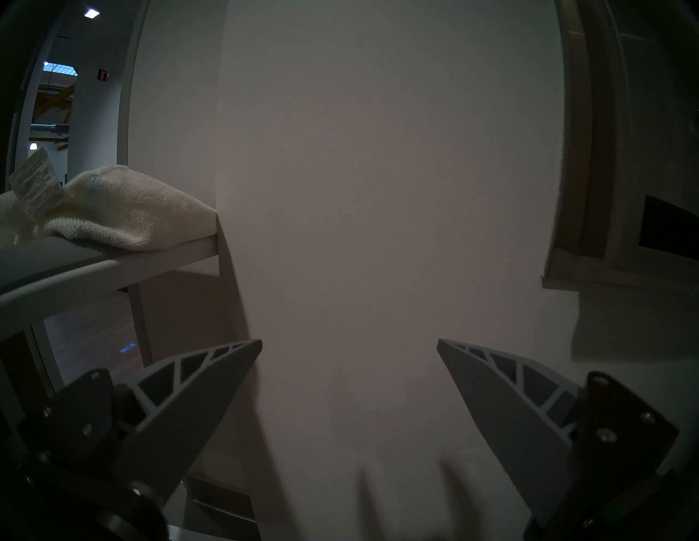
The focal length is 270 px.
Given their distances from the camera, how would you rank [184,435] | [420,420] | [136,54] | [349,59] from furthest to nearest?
[136,54]
[420,420]
[349,59]
[184,435]

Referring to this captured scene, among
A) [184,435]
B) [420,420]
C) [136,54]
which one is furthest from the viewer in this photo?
[136,54]

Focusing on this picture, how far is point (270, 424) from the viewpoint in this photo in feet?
0.91

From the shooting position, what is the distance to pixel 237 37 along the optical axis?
0.611ft

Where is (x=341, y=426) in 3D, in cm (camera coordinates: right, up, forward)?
(-0.8, -15.9, 26.2)

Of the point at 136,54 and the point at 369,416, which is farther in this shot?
the point at 136,54

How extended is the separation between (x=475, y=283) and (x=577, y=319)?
10.1cm

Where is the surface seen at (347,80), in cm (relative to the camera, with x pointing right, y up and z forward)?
(-0.1, 14.3, 18.4)

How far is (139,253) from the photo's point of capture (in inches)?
6.04

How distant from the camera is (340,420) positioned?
261 mm

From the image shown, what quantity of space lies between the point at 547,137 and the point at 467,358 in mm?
187

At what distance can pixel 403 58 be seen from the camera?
0.17 m

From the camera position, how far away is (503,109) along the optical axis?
173mm

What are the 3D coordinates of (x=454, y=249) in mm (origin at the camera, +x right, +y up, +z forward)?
(83, 17, 204)

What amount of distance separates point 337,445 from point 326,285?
0.18 metres

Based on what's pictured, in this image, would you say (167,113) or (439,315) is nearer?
(439,315)

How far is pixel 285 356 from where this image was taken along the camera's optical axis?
25.1 centimetres

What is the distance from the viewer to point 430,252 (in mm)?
207

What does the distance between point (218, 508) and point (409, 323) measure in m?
1.09

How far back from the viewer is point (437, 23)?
16.3cm

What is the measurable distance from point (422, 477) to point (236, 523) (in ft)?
3.13

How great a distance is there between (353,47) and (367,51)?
0.01 meters

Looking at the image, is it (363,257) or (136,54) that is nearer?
(363,257)
